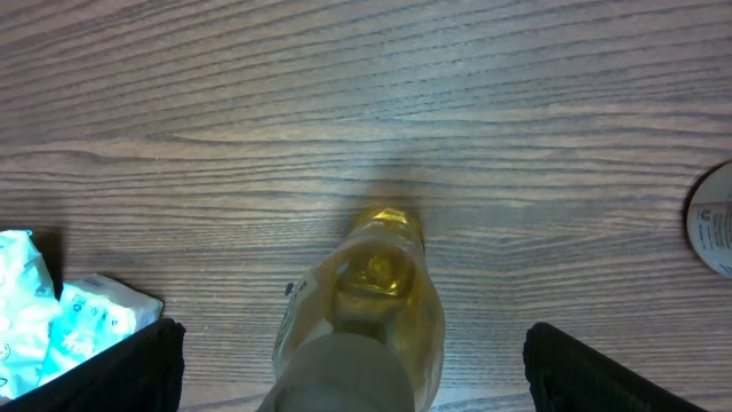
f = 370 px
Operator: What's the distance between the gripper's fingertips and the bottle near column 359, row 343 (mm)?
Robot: roughly 20 mm
